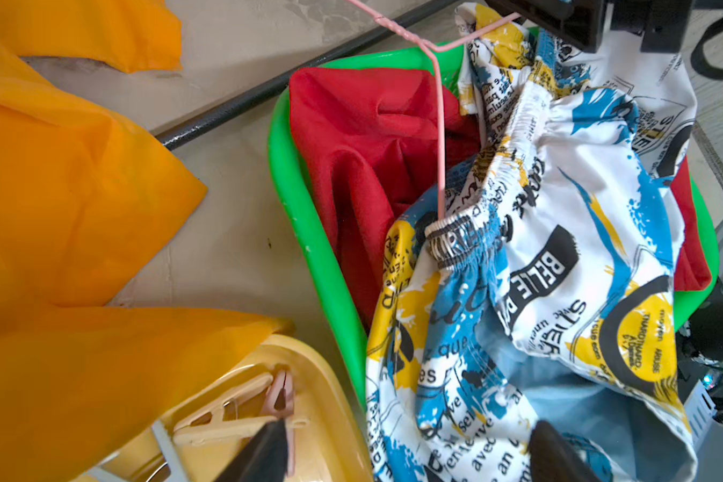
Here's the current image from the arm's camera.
Please report the left/right offset of the loose clothespins at 228,431 from the gripper. No need to be exact. Write numbers in words. left by eleven centimetres
What's the remaining forward stroke to the loose clothespins at 228,431? No need to be exact. Write numbers in words. seven centimetres
